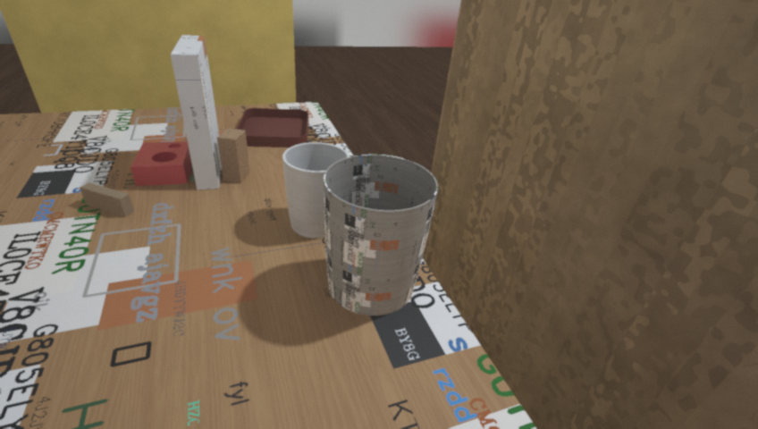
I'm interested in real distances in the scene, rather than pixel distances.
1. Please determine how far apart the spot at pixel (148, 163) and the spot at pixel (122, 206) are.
roughly 0.073 meters
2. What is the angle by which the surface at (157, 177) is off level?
roughly 90 deg
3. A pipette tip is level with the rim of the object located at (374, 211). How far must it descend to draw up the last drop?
roughly 0.102 meters
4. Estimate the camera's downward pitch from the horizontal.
roughly 34 deg
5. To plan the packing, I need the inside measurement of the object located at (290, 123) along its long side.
roughly 0.108 meters
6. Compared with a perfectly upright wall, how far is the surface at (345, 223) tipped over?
roughly 1 deg
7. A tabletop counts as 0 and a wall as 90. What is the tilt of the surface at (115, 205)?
roughly 90 deg
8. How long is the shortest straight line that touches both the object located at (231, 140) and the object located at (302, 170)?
roughly 0.090 meters
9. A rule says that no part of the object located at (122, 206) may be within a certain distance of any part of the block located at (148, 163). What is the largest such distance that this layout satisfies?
roughly 0.040 meters
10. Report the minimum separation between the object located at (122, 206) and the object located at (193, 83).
roughly 0.068 meters
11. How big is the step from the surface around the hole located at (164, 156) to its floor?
roughly 0.012 meters
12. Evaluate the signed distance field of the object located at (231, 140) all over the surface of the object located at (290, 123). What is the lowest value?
roughly 0.072 meters
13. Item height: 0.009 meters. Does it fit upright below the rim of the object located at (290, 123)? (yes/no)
yes
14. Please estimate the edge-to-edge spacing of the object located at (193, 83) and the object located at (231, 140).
roughly 0.004 meters
